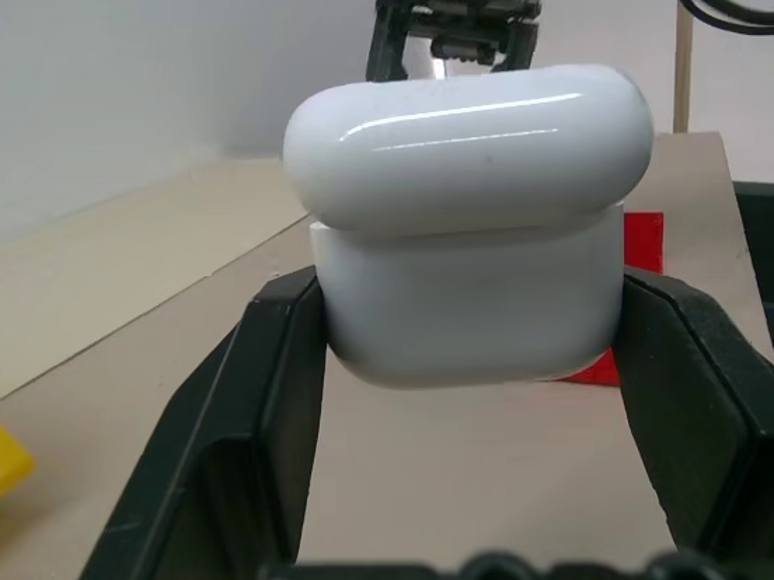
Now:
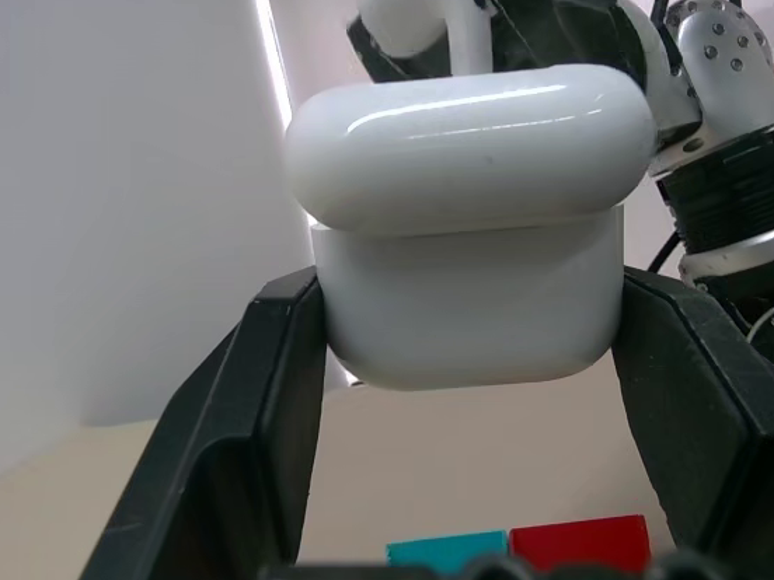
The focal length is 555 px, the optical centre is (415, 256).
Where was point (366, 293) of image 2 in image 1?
moved
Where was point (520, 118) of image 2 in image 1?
moved
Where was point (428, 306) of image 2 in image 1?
moved
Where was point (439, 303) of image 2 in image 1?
moved
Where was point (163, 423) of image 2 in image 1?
on the gripper
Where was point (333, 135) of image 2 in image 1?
moved
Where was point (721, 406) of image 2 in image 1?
on the gripper
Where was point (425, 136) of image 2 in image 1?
moved
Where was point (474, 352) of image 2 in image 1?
moved
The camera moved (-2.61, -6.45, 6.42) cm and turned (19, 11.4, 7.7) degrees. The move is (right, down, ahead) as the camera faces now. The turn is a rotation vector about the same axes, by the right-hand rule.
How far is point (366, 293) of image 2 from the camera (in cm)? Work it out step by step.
In image 1: it moved, so can't triangulate
Depth ≈ 8.4 cm
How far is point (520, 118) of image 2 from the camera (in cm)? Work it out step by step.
In image 1: it moved, so can't triangulate
Depth ≈ 6.8 cm
